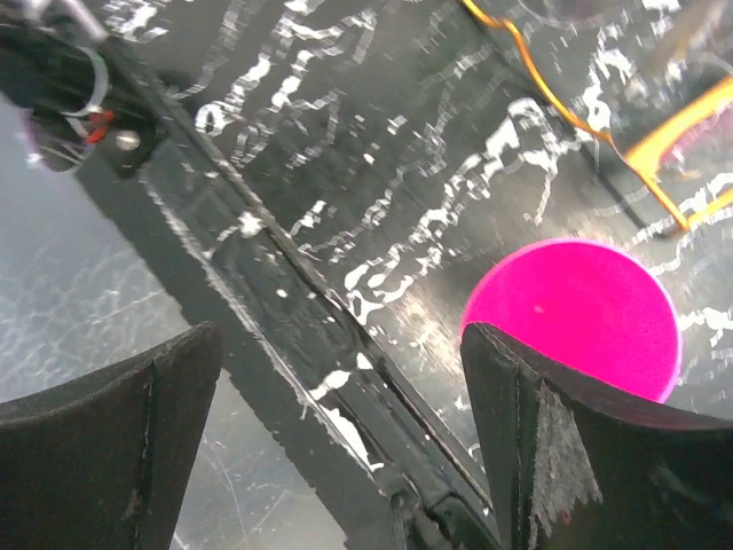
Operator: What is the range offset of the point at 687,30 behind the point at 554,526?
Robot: About 215 mm
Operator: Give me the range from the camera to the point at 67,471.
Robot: About 68 mm
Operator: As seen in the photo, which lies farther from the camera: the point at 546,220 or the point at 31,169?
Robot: The point at 31,169
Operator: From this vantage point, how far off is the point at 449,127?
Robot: About 347 mm
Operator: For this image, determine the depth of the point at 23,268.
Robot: About 487 mm
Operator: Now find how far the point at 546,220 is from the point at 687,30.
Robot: About 152 mm
